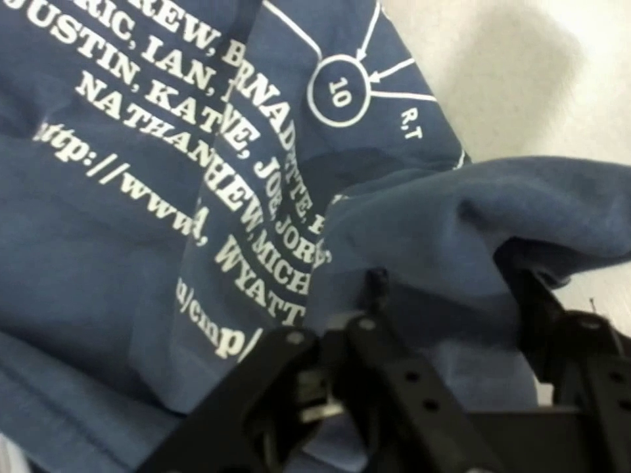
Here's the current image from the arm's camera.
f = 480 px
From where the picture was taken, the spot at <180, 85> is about 0.203 m away.
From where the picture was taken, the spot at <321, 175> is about 0.211 m away.
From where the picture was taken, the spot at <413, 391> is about 0.091 m away.
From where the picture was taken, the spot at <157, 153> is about 0.211 m away.
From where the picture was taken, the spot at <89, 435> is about 0.197 m away.
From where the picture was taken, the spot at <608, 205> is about 0.131 m away.
